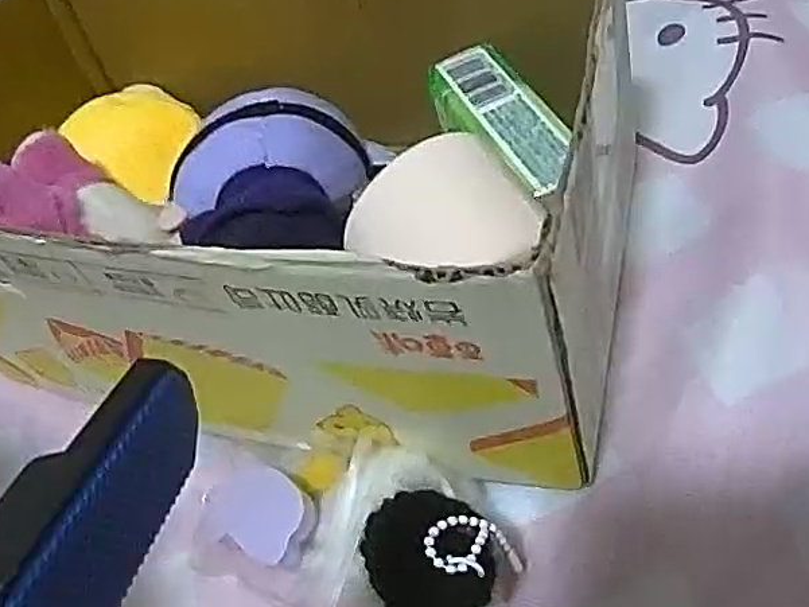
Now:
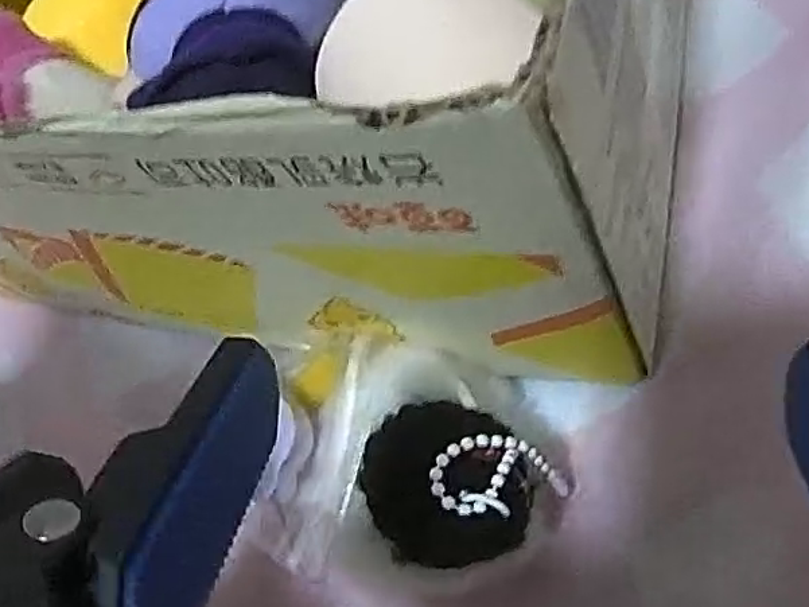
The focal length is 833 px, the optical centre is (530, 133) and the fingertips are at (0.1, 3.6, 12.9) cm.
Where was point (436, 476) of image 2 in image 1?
[429, 544]
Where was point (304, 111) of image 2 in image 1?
[374, 264]
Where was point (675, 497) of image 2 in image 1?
[609, 577]
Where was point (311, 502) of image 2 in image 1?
[314, 566]
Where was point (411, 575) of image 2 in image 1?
out of view
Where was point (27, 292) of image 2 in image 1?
[42, 377]
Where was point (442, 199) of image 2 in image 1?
[461, 335]
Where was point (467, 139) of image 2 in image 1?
[492, 295]
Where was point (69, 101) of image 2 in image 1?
[119, 221]
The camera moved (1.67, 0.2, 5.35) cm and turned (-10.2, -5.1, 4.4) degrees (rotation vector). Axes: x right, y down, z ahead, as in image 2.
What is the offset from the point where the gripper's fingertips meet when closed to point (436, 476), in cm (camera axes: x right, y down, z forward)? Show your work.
Match in image 1: (429, 544)
Lens distortion: too large to triangulate
Depth by eye ≈ 14.8 cm
Right of the camera ≈ -1.8 cm
Down from the camera ≈ 6.5 cm
Offset = (right, down, depth) - fingertips = (-1.8, 6.5, 14.8) - (0.1, 3.6, 12.9) = (-1.9, 2.9, 1.9) cm
Between the fingers? no
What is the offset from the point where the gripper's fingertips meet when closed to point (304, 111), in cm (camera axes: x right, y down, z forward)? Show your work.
Match in image 1: (374, 264)
Lens distortion: small
Corrected for the turn = (374, 264) rotated by (10.2, 5.1, -4.4) degrees = (456, 122)
Disparity in x = 456 - 304 = 152 px
Pixels from centre = 456 - 530 = -74 px
Depth = (focal length * move right - pixels from centre * move ahead) / disparity = (833 * 1.67 - (-74) * 5.35) / 152 = (1391.11 - (-395.9)) / 152 = 1787.01 / 152 = 11.8 cm
Right of the camera = (x - centre x) * depth / focal length = (304 - 530) * 11.8 / 833 = -3.2 cm
Down from the camera = (y - centre y) * depth / focal length = (111 - 133) * 11.8 / 833 = -0.3 cm
Offset = (right, down, depth) - fingertips = (-3.2, -0.3, 11.8) - (0.1, 3.6, 12.9) = (-3.3, -3.9, -1.1) cm
Between the fingers? no
